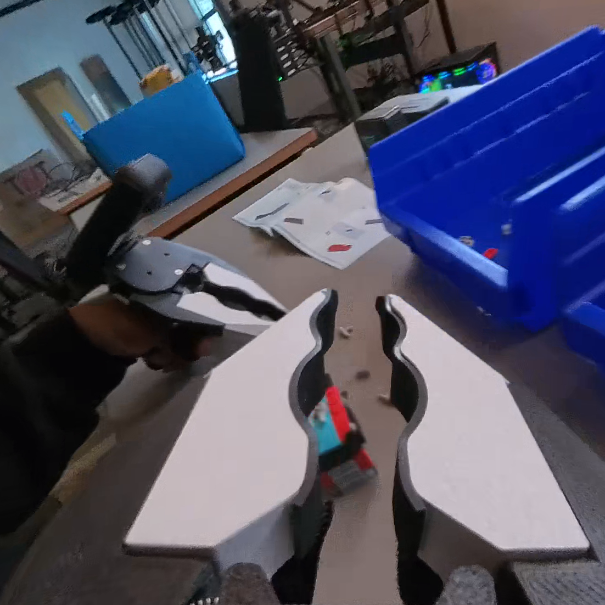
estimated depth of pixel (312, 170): 32.1 in
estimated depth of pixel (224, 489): 2.8 in
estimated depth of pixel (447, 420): 3.2 in
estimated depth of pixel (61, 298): 64.9 in
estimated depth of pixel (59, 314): 16.3 in
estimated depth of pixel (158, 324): 15.2 in
